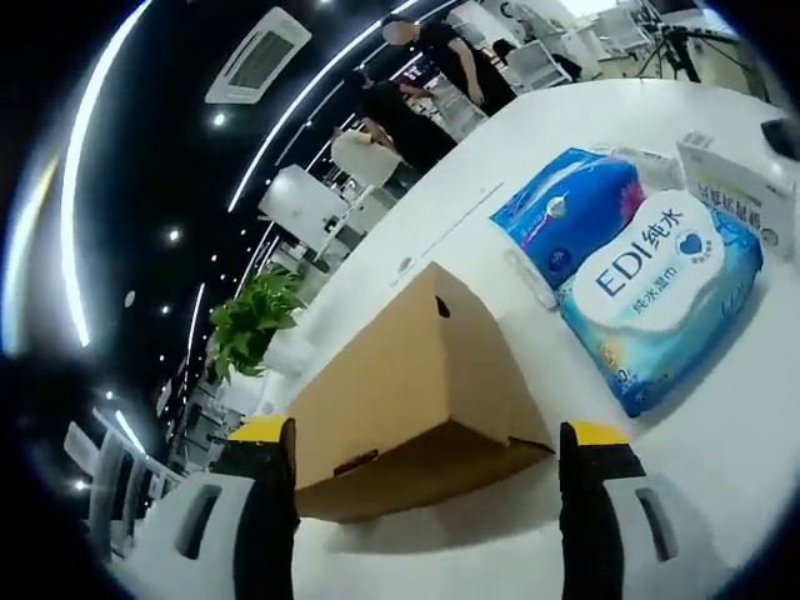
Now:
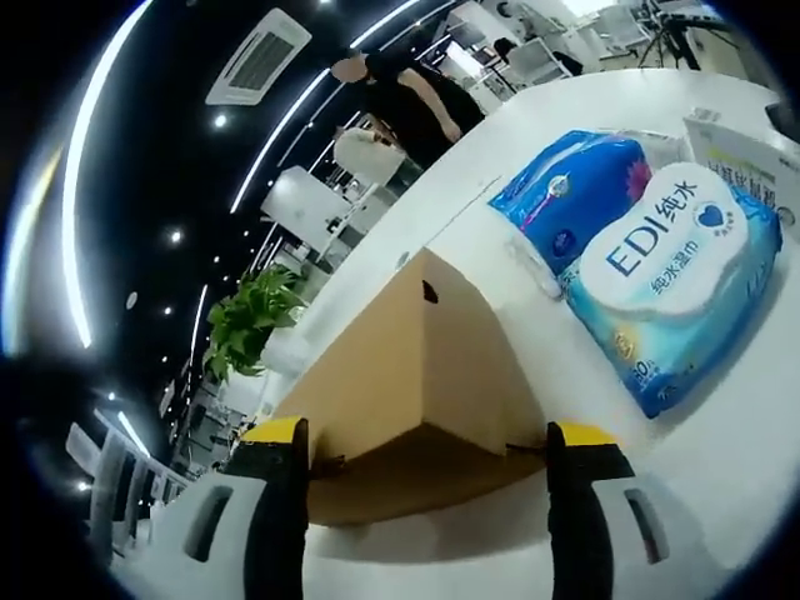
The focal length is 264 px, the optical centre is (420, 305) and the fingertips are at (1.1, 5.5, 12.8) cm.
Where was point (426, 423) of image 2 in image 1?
[452, 420]
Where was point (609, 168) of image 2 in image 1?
[604, 190]
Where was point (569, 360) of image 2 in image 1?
[563, 366]
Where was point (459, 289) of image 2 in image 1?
[466, 302]
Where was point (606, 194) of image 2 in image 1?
[601, 214]
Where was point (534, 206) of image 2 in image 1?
[533, 226]
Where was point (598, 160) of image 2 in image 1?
[594, 183]
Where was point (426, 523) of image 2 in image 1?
[432, 515]
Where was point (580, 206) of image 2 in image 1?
[576, 227]
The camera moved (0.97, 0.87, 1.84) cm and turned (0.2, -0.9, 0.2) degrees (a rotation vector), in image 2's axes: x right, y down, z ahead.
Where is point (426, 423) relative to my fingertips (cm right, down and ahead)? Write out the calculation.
Match in image 1: (452, 420)
Lens distortion: small
With the camera's turn undone = (452, 420) rotated by (-0.2, 0.9, -0.2) degrees = (457, 421)
Shift in x = 457 - 426 = 31 px
Pixels from centre = 457 - 420 = 37 px
Depth = (focal length * move right - pixels from centre * move ahead) / shift = (264 * 0.97 - 37 * 1.84) / 31 = (256.08 - 68.08) / 31 = 188 / 31 = 6.1 cm
Right of the camera ≈ 0.1 cm
Down from the camera ≈ 2.9 cm
From the fingertips = (right, down, depth) - fingertips = (0.1, 2.9, 6.1) - (1.1, 5.5, 12.8) = (-1.0, -2.6, -6.7) cm
If I closed now, would that point be between the fingertips? no
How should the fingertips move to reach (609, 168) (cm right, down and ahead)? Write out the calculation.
Match in image 1: (604, 190)
Lens distortion: too large to triangulate
Estimated depth ≈ 13.7 cm
Right of the camera ≈ 13.9 cm
Down from the camera ≈ -10.2 cm
From the fingertips = (right, down, depth) - fingertips = (13.9, -10.2, 13.7) - (1.1, 5.5, 12.8) = (12.8, -15.7, 0.9) cm
If I closed now, would that point be between the fingertips? no
